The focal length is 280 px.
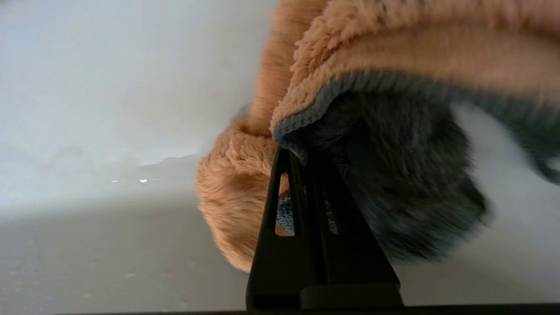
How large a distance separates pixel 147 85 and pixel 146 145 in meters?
0.033

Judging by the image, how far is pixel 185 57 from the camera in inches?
5.32

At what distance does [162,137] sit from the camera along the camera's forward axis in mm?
153

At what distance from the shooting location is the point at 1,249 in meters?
0.170

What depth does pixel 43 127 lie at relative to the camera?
157 millimetres

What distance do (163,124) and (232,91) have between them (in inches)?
1.66

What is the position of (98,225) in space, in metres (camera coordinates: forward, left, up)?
(0.170, 0.112, -0.040)

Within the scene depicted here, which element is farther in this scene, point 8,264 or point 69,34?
point 8,264

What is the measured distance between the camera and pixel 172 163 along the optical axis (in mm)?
158

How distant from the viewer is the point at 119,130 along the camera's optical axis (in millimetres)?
153

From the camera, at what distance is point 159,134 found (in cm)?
15.2

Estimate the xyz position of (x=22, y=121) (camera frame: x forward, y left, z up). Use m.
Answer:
(0.155, 0.145, 0.022)

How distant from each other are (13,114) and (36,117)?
0.039 feet

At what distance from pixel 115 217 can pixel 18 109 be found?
7.9 cm

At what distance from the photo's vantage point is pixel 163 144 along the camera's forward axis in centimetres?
15.4

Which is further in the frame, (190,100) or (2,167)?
(2,167)

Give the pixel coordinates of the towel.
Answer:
[372, 65]
